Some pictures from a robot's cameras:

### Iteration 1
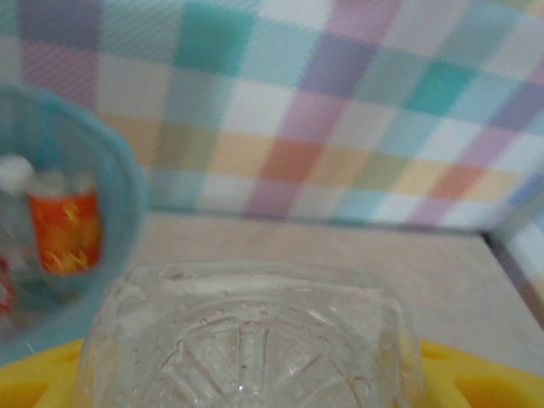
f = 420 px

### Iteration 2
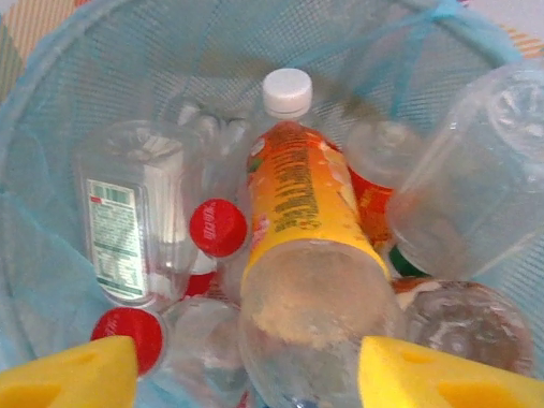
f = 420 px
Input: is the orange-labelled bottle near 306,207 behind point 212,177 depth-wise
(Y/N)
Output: N
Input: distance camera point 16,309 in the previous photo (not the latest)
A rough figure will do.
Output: I'd say 0.37 meters.
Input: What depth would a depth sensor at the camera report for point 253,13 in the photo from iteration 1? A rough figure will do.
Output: The depth is 0.50 meters.
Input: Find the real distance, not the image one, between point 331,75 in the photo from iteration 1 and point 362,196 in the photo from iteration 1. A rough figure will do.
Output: About 0.28 meters apart.
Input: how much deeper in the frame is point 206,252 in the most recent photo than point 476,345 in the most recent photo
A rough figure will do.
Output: 0.05 meters more distance.
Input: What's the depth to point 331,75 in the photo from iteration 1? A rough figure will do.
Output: Point 331,75 in the photo from iteration 1 sits about 0.59 meters away.
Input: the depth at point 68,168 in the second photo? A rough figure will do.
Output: Depth: 0.18 meters.
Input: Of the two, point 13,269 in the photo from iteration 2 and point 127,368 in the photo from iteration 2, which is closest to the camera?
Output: Closer: point 127,368 in the photo from iteration 2
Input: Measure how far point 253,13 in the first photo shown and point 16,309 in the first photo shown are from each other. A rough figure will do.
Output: About 0.41 meters, straight-line.
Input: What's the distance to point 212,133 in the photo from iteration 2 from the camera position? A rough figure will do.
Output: Close to 0.26 meters.
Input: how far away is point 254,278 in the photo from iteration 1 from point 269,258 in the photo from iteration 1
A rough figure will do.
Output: About 0.63 meters, straight-line.
